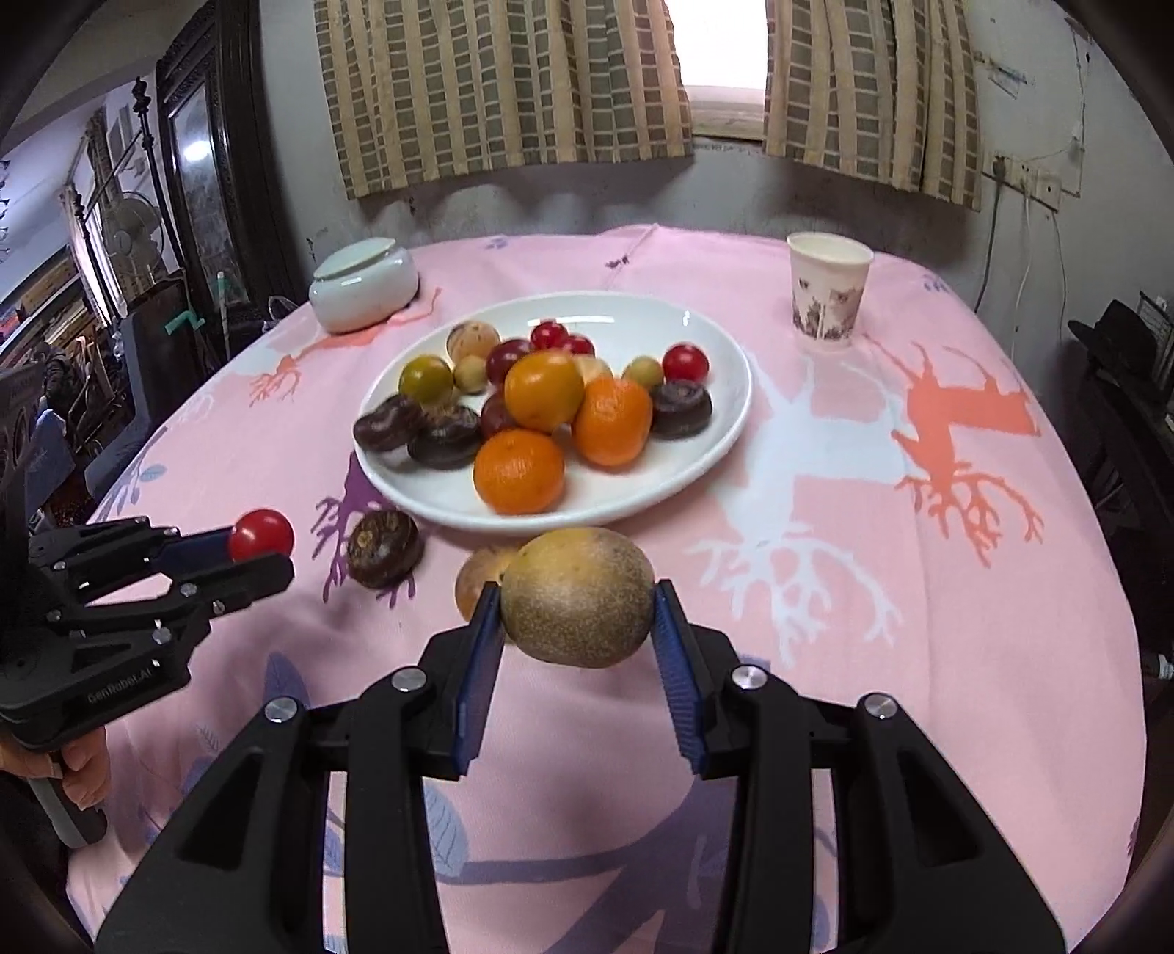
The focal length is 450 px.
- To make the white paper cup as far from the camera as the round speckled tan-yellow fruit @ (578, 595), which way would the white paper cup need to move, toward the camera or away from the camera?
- Toward the camera
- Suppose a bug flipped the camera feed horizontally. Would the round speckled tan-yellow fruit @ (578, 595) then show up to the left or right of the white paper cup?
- Right
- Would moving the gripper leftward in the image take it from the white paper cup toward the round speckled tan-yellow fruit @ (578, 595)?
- Yes
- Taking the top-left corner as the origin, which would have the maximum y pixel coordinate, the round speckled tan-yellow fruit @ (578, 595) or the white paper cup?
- The round speckled tan-yellow fruit
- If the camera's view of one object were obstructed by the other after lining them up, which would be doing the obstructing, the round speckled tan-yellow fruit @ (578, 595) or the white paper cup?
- The round speckled tan-yellow fruit
